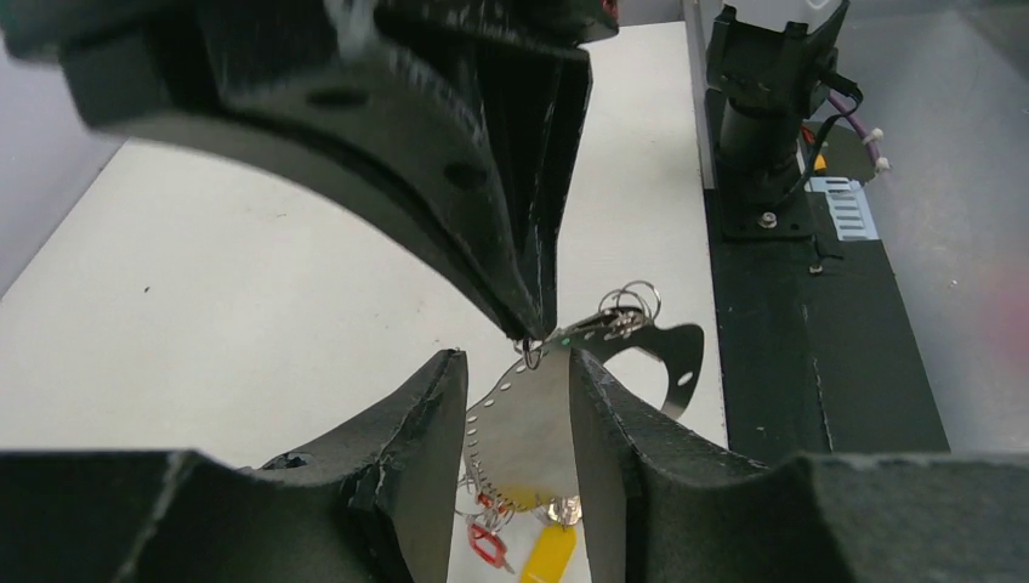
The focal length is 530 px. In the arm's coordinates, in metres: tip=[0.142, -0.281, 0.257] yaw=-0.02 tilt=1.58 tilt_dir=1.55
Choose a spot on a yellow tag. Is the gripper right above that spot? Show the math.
Yellow tag: at (555, 545)
Spot straight below the gripper: (515, 361)
Error right in the picture ~ -0.011 m, ignoring height (the point only appears right of the landing spot because of the viewpoint)
Error up in the picture ~ 0.008 m, ignoring height (the point only appears below the landing spot because of the viewpoint)
Picture right, in the arm's axes = (cos(yaw), sin(yaw)) = (cos(-0.02), sin(-0.02)) = (1.000, -0.020)
Picture up, in the arm's axes = (-sin(yaw), cos(yaw)) = (0.020, 1.000)
Move = error right * picture right + error up * picture up = -0.011 * (1.000, -0.020) + 0.008 * (0.020, 1.000) = (-0.011, 0.008) m
New position = tip + move = (0.142, -0.281) + (-0.011, 0.008) = (0.131, -0.273) m
Length of the move = sqrt((-0.011)**2 + 0.008**2) = 0.014 m
Lined up (within 0.02 m)? 0.014 < 0.02, so yes
